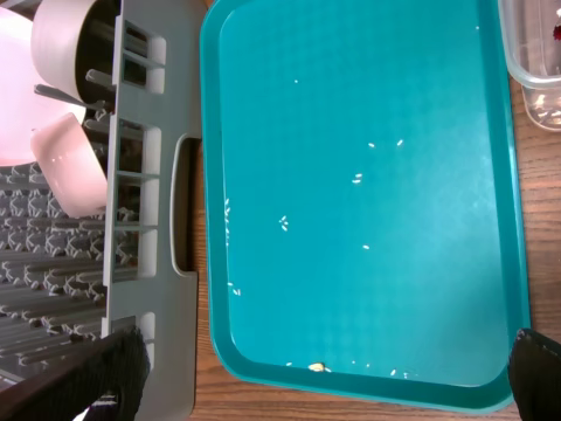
### Next: overall length of the white bowl at column 61, row 144. Answer in cm.
approximately 10.0 cm

### For this image, determine the depth of the white bowl at column 61, row 144. Answer in cm.
approximately 38.2 cm

